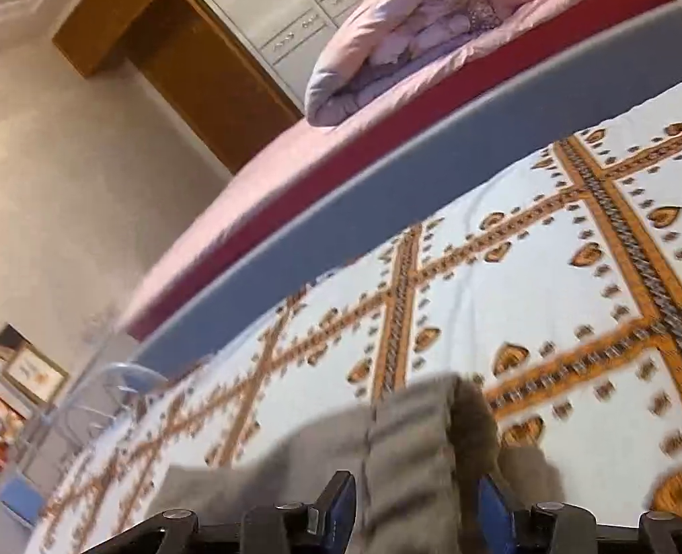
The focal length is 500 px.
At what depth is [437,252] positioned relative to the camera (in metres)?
0.48

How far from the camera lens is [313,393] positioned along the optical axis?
433mm

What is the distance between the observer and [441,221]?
1.746ft

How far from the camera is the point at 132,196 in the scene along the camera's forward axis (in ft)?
12.10

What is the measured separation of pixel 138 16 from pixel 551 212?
4.35m

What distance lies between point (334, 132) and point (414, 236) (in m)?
0.76

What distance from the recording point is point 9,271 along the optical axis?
2.56 meters

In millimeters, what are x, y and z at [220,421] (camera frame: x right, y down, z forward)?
(-138, 157, 534)

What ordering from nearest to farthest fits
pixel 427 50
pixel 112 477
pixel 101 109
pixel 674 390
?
pixel 674 390, pixel 112 477, pixel 427 50, pixel 101 109

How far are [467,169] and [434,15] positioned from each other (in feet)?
1.35

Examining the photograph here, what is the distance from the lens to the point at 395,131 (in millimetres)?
1095

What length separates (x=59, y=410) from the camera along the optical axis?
3.299 feet

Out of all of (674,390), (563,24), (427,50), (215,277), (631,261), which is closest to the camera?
(674,390)

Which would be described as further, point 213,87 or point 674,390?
point 213,87

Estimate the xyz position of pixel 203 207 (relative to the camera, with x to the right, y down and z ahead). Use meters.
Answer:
(-1.223, -0.639, 4.326)

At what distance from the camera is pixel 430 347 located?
0.36 meters

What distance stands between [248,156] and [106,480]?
415.4 centimetres

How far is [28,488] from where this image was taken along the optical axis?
1.76m

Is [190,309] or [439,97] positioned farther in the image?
[190,309]

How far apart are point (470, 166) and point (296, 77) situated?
3155 millimetres

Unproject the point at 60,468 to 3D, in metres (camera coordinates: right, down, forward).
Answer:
(-1.287, 0.776, 1.870)

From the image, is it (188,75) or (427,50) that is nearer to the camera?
(427,50)

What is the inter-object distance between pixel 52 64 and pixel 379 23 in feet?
12.67
